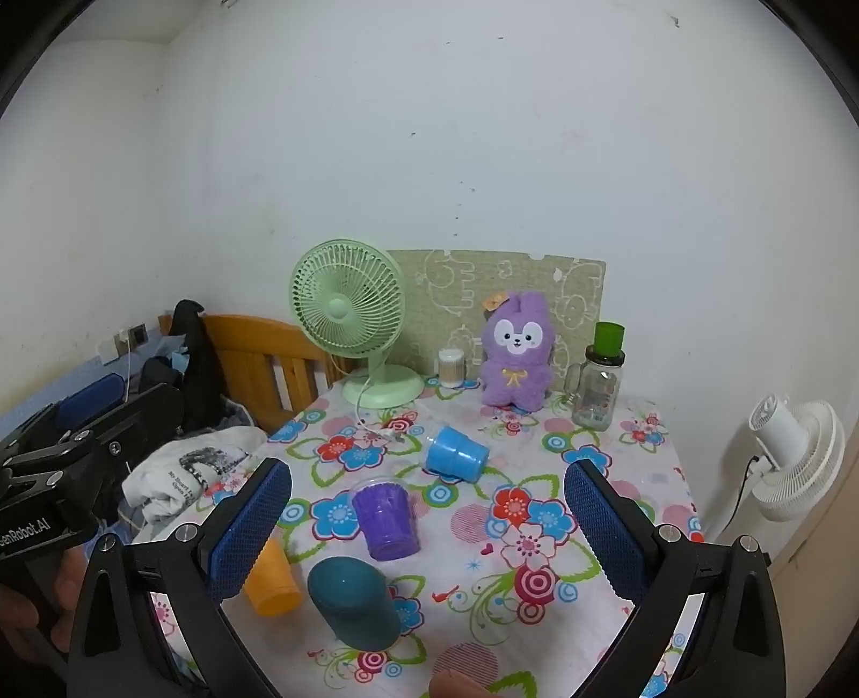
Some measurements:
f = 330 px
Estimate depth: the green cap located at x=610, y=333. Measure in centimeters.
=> 47.3 cm
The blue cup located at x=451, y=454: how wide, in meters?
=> 0.078 m
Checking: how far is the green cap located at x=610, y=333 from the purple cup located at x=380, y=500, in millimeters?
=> 422 mm
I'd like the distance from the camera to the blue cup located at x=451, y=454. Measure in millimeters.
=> 428 mm
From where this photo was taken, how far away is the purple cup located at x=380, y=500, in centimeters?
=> 33.5 cm
